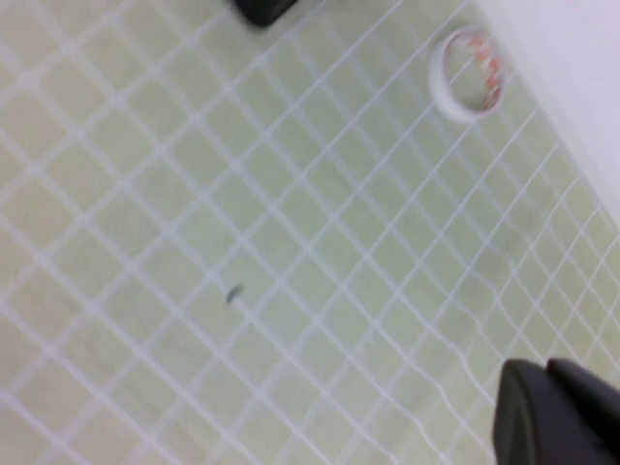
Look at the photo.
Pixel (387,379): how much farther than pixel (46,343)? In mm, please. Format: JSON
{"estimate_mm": 136}

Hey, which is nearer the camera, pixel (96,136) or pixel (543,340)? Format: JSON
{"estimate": "pixel (96,136)"}

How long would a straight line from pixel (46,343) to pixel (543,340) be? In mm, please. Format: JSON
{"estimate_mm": 516}

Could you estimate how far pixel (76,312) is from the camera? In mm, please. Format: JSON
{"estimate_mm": 438}

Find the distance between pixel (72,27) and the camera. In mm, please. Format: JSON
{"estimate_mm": 454}

